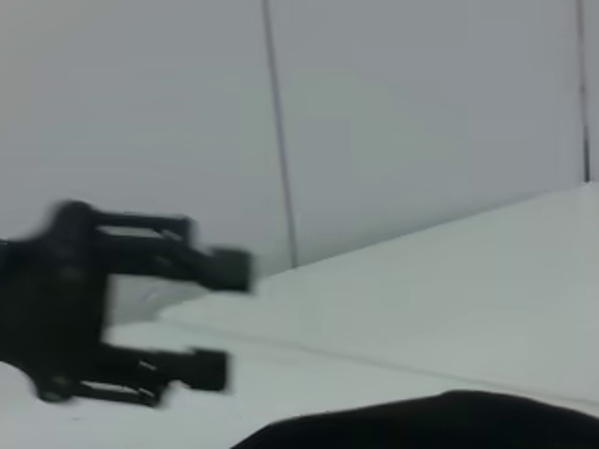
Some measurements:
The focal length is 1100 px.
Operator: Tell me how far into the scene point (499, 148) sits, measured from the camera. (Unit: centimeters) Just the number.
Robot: 118.7
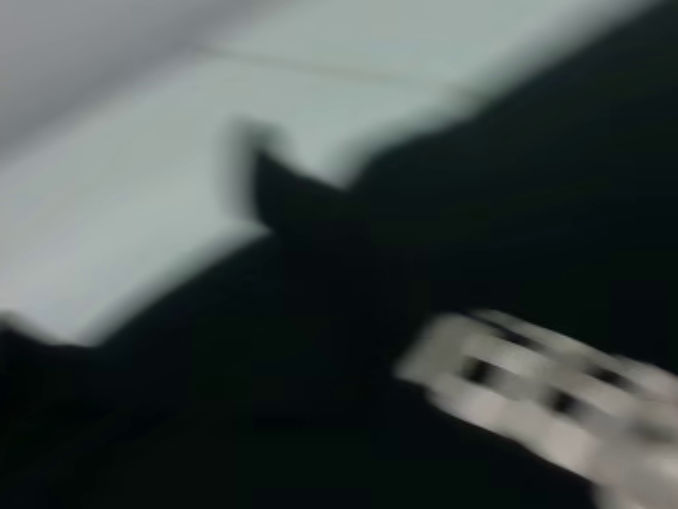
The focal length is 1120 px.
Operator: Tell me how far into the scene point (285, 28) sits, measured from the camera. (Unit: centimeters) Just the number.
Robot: 78.2
